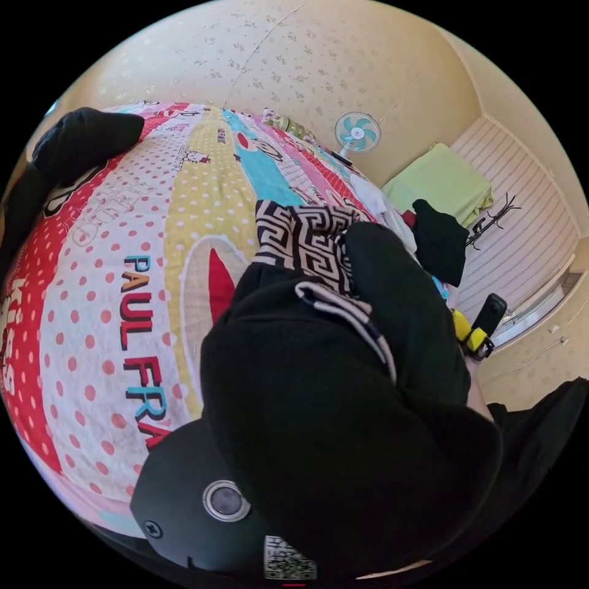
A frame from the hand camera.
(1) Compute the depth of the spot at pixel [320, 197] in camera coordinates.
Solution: 0.404 m
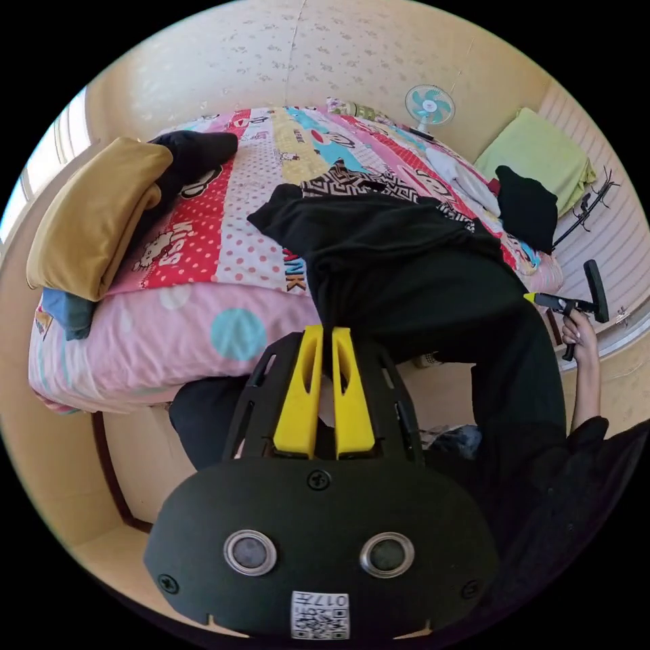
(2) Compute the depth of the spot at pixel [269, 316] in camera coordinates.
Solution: 0.220 m
